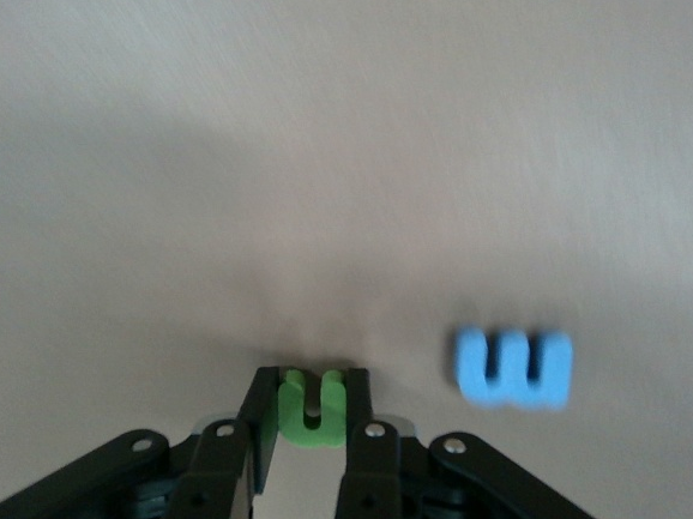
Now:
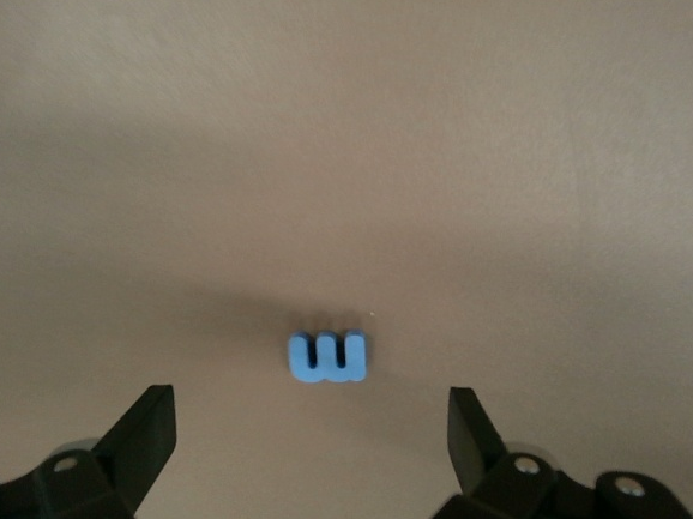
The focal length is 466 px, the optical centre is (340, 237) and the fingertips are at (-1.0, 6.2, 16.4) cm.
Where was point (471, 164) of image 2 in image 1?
out of view
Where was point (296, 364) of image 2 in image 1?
[470, 376]
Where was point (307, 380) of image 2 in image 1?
[481, 403]
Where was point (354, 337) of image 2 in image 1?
[555, 338]
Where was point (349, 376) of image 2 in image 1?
[544, 402]
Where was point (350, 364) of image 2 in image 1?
[547, 382]
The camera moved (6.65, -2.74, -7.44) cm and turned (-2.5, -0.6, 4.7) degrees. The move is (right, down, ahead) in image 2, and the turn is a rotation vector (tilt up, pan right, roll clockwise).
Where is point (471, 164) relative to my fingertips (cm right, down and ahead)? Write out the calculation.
Same point in image 1: out of view, so can't triangulate
Estimated depth: about 21.0 cm
Right of the camera = (x - centre x) * depth / focal length = (471 - 340) * 21.0 / 466 = 5.9 cm
Down from the camera = (y - centre y) * depth / focal length = (164 - 237) * 21.0 / 466 = -3.3 cm
From the fingertips = (right, down, depth) - fingertips = (5.9, -3.3, 21.0) - (-1.0, 6.2, 16.4) = (6.9, -9.5, 4.6) cm
If I closed now, would that point be between the fingertips? no
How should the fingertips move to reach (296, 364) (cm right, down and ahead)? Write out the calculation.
Same point in image 1: (470, 376)
Lens distortion: small
With the camera's turn undone = (470, 376) rotated by (2.5, 0.6, -4.7) degrees = (484, 343)
Disparity in x = 484 - 296 = 188 px
Pixels from centre = 484 - 340 = 144 px
Depth = (focal length * move right - pixels from centre * move ahead) / disparity = (466 * 6.65 - 144 * (-7.44)) / 188 = (3098.9 - (-1071.36)) / 188 = 4170.26 / 188 = 22.2 cm
Right of the camera = (x - centre x) * depth / focal length = (296 - 340) * 22.2 / 466 = -2.1 cm
Down from the camera = (y - centre y) * depth / focal length = (364 - 237) * 22.2 / 466 = 6.1 cm
From the fingertips = (right, down, depth) - fingertips = (-2.1, 6.1, 22.2) - (-1.0, 6.2, 16.4) = (-1.1, -0.1, 5.8) cm
If I closed now, would that point be between the fingertips? no
